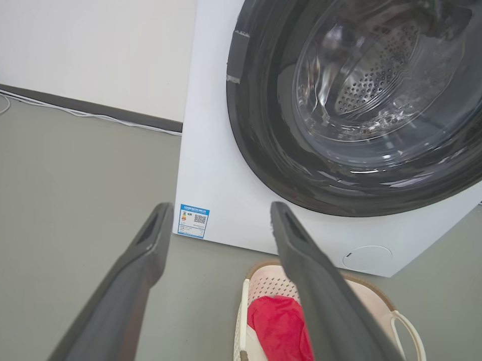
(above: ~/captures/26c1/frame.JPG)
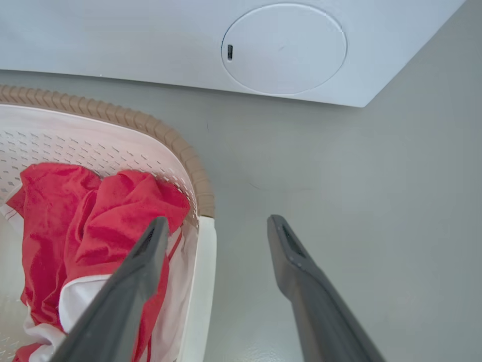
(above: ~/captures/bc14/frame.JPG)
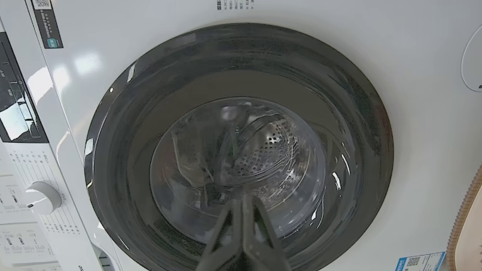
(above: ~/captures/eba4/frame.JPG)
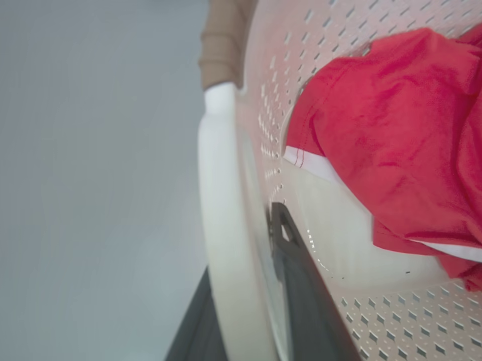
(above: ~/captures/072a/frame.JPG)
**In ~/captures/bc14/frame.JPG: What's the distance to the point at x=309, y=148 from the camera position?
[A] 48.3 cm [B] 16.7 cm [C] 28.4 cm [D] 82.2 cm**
[C]

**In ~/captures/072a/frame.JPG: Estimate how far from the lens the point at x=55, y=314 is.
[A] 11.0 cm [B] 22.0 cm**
[B]

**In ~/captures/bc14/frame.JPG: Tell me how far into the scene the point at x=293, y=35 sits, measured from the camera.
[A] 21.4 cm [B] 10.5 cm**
[A]

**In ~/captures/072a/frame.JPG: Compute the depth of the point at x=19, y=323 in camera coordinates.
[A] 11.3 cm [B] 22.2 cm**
[B]

